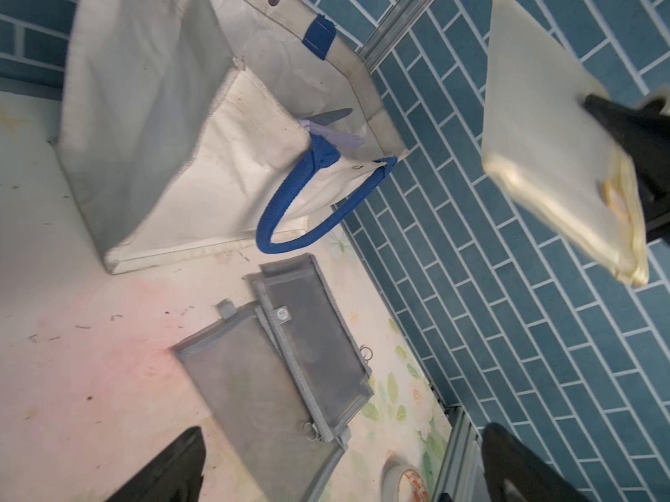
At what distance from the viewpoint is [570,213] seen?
5.53 inches

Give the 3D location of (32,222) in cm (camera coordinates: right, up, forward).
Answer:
(-28.1, 2.5, 27.2)

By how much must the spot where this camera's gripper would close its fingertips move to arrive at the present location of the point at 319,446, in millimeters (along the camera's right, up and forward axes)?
(-23, -186, 265)

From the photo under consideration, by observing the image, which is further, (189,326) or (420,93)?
(420,93)

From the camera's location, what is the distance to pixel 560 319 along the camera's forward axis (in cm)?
52.7

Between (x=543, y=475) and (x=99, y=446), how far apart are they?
0.32m

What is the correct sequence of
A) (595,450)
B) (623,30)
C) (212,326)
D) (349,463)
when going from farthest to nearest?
(595,450) > (623,30) > (349,463) > (212,326)

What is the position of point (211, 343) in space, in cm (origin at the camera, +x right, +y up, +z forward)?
(-14.3, -10.1, 32.6)

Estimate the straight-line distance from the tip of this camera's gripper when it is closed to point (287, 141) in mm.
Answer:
194

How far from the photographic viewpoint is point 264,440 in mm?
315

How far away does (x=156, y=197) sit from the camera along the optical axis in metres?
0.25

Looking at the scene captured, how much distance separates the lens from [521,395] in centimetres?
59.4

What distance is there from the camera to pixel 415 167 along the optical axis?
62.3 centimetres

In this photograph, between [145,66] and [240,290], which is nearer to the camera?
[145,66]

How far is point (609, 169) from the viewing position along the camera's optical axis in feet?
0.57

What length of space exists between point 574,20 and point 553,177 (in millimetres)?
491

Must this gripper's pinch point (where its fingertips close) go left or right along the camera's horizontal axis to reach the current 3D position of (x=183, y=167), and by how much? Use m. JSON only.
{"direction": "left", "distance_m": 0.121}

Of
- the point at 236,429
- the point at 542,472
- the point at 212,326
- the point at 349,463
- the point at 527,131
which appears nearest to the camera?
the point at 542,472

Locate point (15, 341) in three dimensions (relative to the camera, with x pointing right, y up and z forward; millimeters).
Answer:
(-256, -68, 229)

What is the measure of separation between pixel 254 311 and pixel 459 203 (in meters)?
0.46

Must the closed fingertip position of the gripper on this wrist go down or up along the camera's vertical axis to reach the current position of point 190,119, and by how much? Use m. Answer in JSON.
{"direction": "up", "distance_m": 0.146}

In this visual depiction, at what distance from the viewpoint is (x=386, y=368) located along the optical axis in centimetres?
53.0

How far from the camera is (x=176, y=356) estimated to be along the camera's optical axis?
0.30 meters

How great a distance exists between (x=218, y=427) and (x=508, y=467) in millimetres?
302

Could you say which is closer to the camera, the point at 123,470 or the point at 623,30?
the point at 123,470

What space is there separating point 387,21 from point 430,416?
751 millimetres

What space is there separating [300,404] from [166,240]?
249 mm
